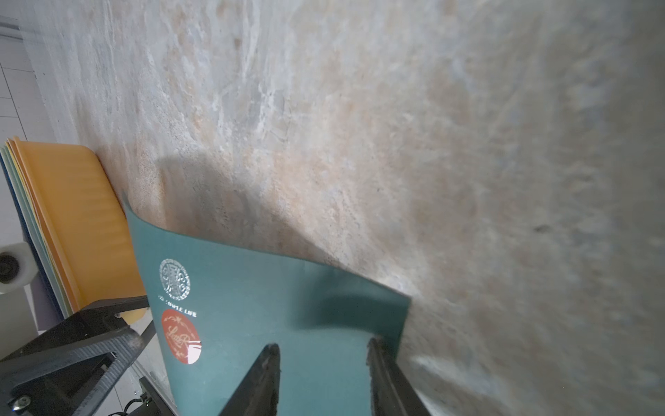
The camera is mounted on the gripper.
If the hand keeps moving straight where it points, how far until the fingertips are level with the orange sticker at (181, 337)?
1.9in.
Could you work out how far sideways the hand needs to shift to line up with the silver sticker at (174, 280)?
3.7in to the left.
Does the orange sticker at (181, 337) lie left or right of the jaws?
Left.
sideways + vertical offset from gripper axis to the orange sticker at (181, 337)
3.9in to the left, then 2.1in down.
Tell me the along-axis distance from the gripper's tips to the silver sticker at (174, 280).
2.0in.
